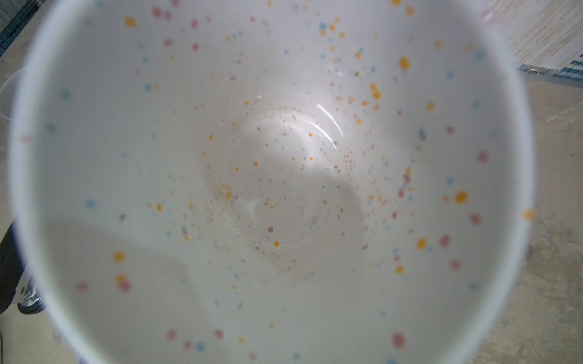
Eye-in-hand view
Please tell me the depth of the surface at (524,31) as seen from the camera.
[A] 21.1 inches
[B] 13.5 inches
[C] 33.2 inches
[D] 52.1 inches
B
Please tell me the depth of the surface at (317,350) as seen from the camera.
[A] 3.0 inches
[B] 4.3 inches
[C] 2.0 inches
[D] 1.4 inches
C
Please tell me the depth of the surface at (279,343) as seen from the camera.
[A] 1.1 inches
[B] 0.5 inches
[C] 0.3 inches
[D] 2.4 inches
D
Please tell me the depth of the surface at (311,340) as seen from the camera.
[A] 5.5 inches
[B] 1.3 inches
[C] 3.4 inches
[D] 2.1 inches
D
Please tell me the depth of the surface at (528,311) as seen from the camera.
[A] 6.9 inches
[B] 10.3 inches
B
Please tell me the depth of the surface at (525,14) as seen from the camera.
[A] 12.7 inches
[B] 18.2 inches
A
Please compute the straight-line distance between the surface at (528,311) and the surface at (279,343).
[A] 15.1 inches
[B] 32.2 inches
A
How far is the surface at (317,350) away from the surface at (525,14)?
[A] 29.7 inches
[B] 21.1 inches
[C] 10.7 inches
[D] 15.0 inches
B
